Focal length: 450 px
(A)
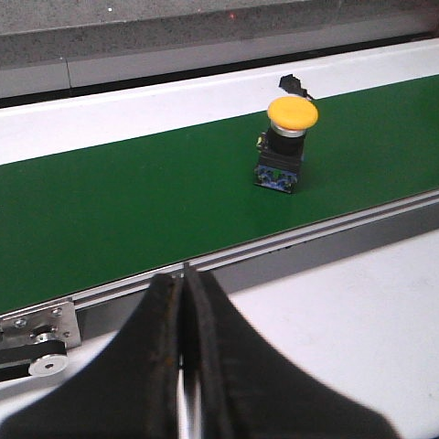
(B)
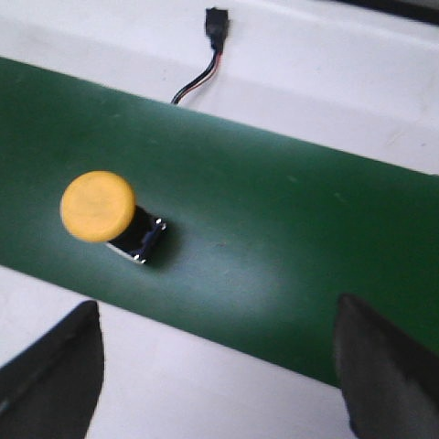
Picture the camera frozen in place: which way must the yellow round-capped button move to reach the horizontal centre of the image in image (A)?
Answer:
left
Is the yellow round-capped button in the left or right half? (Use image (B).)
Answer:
left
